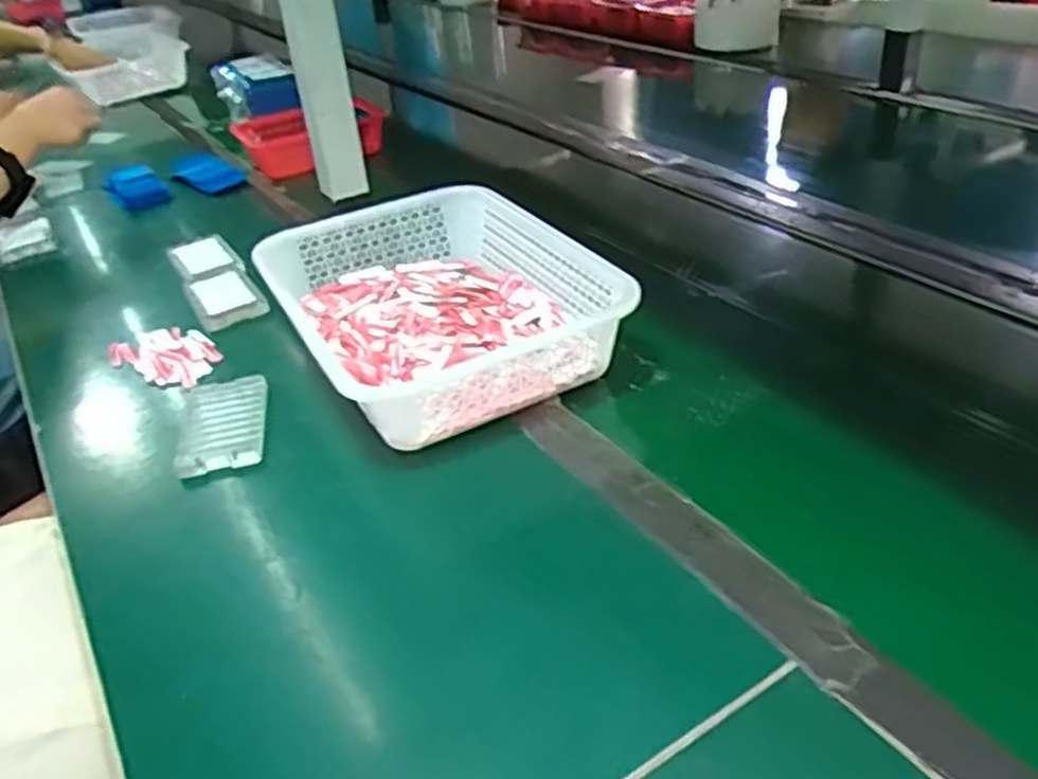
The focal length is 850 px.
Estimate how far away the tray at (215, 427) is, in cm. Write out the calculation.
Edge pixels: (263, 376), (180, 478)
Real size ≈ 11.4 cm
Size in pixels = sqrt((263 - 180)^2 + (478 - 376)^2) = 132 px
Distance from the camera = focal length * real size / size in pixels = 850 * 11.4 / 132 = 73.4 cm
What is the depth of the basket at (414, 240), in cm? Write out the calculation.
Edge pixels: (331, 383), (624, 271)
Real size ≈ 30.4 cm
Size in pixels = sqrt((624 - 331)^2 + (383 - 271)^2) = 314 px
Distance from the camera = focal length * real size / size in pixels = 850 * 30.4 / 314 = 82.3 cm
